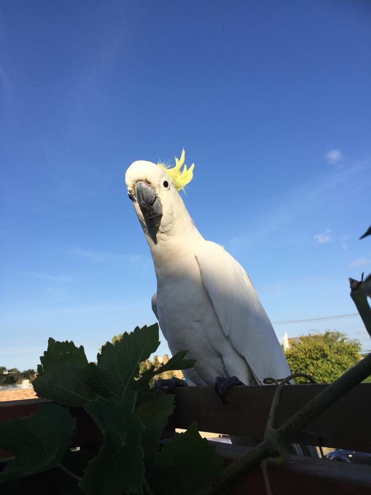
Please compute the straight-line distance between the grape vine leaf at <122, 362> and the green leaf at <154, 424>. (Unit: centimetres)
8.5

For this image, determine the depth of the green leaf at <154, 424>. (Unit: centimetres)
53.2

